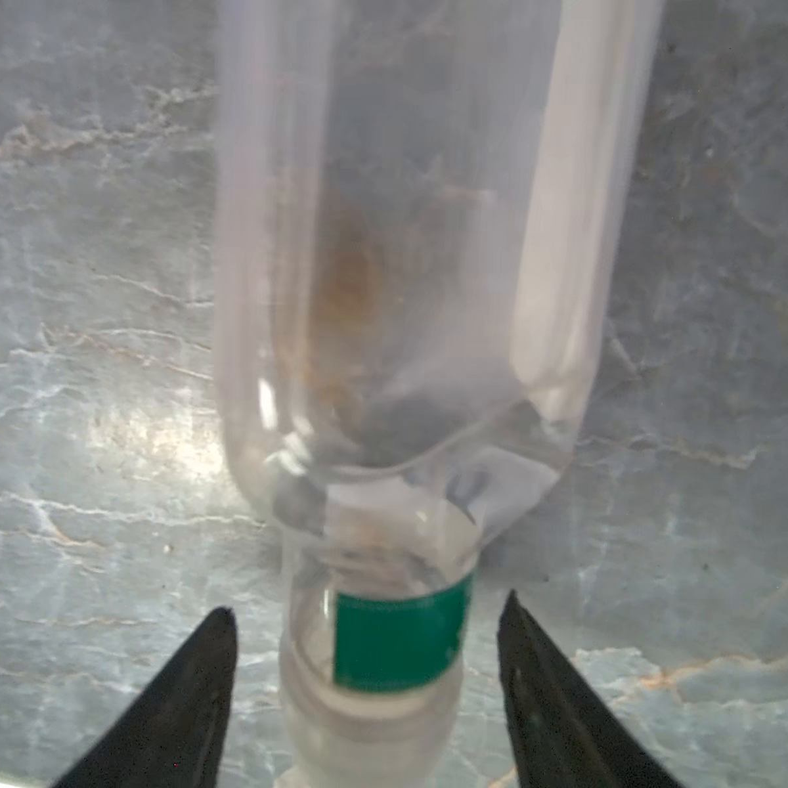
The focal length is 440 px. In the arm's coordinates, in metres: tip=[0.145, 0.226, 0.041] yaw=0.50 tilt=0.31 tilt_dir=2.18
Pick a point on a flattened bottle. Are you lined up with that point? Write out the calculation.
Flattened bottle: pixel (412, 273)
Spot straight below the gripper: (366, 550)
Offset right in the image ≈ 0.012 m
Offset up in the image ≈ 0.072 m
Image right, in the arm's axes = (cos(yaw), sin(yaw)) = (cos(0.50), sin(0.50)) = (0.878, 0.479)
Image up, in the arm's axes = (-sin(yaw), cos(yaw)) = (-0.479, 0.878)
Move = offset right × image right + offset up × image up = 0.012 × (0.878, 0.479) + 0.072 × (-0.479, 0.878) = (-0.024, 0.069) m
Target = tip + move = (0.145, 0.226) + (-0.024, 0.069) = (0.121, 0.295) m
Length of the move = √((-0.024)² + 0.069²) = 0.073 m
Lined up (within 0.02 m)? 0.073 ≥ 0.02, so no
